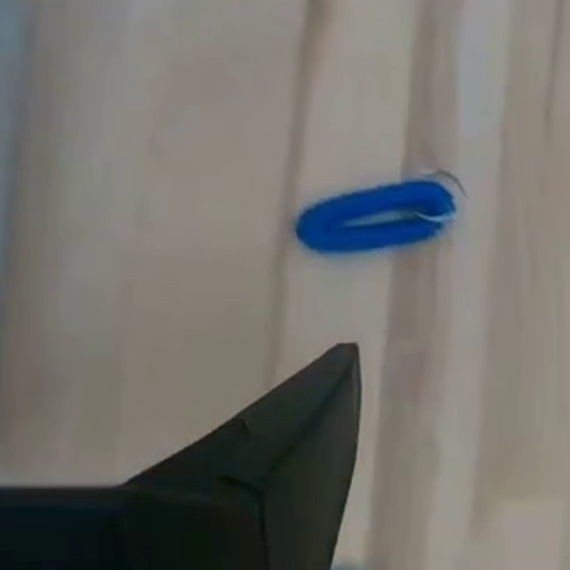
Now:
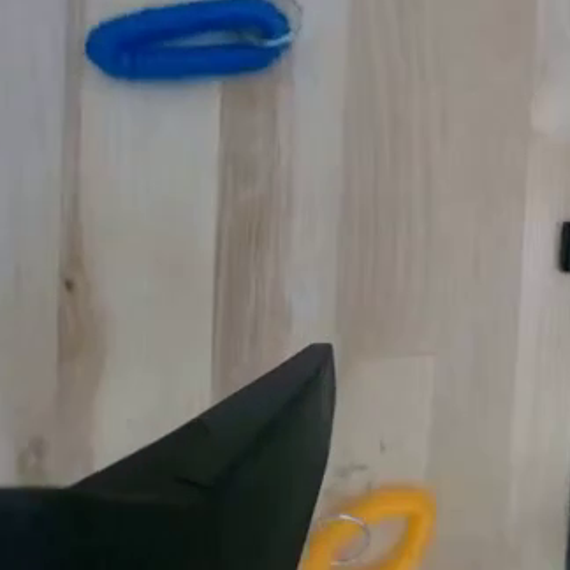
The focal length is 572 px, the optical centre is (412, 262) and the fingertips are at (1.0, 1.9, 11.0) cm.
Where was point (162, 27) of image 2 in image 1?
[352, 210]
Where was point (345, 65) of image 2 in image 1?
[494, 232]
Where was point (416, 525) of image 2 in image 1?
out of view
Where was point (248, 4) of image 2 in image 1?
[418, 187]
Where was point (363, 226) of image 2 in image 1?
[504, 376]
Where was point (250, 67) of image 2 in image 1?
[418, 238]
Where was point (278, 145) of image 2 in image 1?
[438, 302]
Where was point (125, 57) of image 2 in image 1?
[322, 234]
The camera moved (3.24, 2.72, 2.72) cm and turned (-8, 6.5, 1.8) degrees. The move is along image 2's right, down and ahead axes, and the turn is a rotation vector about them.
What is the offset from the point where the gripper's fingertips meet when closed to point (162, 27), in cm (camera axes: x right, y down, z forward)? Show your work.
Same point in image 1: (352, 210)
Lens distortion: small
Without the rotation = (352, 210) rotated by (8, -6.5, -1.8) degrees = (280, 129)
Parallax in x = 280 − 162 = 118 px
Pixels from centre = 280 − 412 = -132 px
Depth = (focal length × move right − pixels from centre × move ahead) ÷ parallax = (572 × 3.24 − (-132) × 2.72) ÷ 118 = (1853.28 − (-359.04)) ÷ 118 = 2212.32 ÷ 118 = 18.7 cm
Right of the camera ≈ -8.3 cm
Down from the camera ≈ -7.8 cm
From the fingertips = (right, down, depth) − fingertips = (-8.3, -7.8, 18.7) − (1.0, 1.9, 11.0) = (-9.3, -9.7, 7.7) cm
If I closed now, would that point be between the fingertips? no
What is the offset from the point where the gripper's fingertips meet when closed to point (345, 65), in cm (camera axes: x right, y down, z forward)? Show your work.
Same point in image 1: (494, 232)
Lens distortion: small
Without the rotation = (494, 232) rotated by (8, -6.5, -1.8) degrees = (427, 150)
Parallax in y = 150 − 65 = 85 px
Pixels from centre = 150 − 262 = -112 px
Depth = (focal length × move down − pixels from centre × move ahead) ÷ parallax = (572 × 2.72 − (-112) × 2.72) ÷ 85 = (1555.84 − (-304.64)) ÷ 85 = 1860.48 ÷ 85 = 21.9 cm
Right of the camera = (x − centre x) × depth ÷ focal length = (345 − 412) × 21.9 ÷ 572 = -2.6 cm
Down from the camera = (y − centre y) × depth ÷ focal length = (65 − 262) × 21.9 ÷ 572 = -7.5 cm
From the fingertips = (right, down, depth) − fingertips = (-2.6, -7.5, 21.9) − (1.0, 1.9, 11.0) = (-3.6, -9.4, 10.9) cm
If I closed now, would that point be between the fingertips? no
